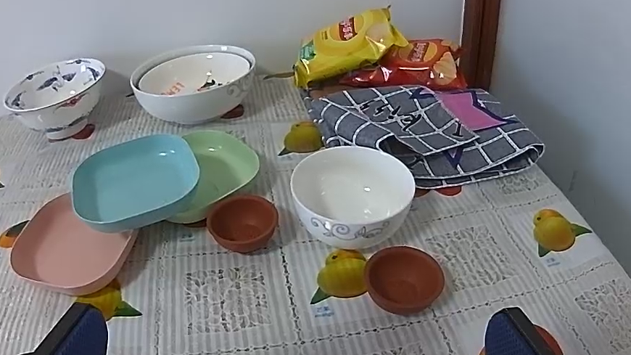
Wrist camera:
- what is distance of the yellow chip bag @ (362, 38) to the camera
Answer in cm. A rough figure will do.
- about 66cm
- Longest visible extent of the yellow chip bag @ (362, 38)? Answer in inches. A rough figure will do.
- about 7in
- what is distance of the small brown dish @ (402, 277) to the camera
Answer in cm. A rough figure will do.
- about 40cm
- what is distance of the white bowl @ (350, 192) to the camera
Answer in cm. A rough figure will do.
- about 49cm
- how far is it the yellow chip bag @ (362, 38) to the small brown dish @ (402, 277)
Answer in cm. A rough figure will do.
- about 40cm
